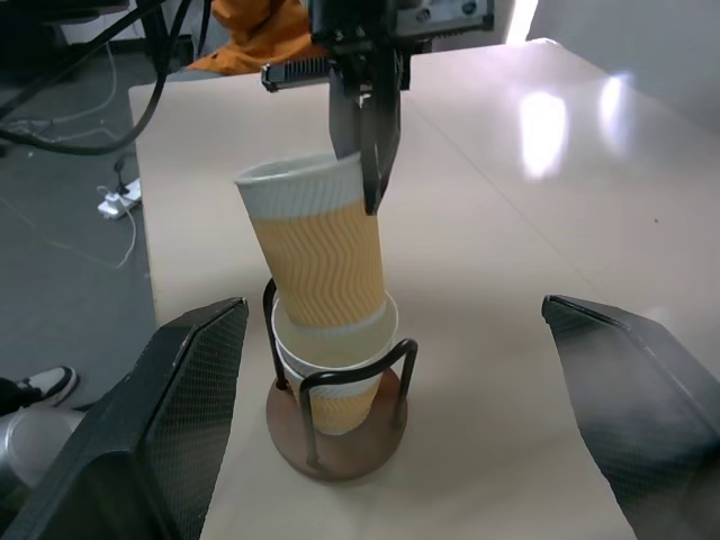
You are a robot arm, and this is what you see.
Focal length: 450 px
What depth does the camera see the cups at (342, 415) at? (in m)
0.290 metres.
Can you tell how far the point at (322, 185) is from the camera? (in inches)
7.4 inches.
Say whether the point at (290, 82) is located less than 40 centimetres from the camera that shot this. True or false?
True.
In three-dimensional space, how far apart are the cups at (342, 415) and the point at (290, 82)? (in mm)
203 millimetres.
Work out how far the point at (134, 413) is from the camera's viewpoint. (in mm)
61 millimetres.
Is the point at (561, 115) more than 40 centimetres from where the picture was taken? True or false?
True.
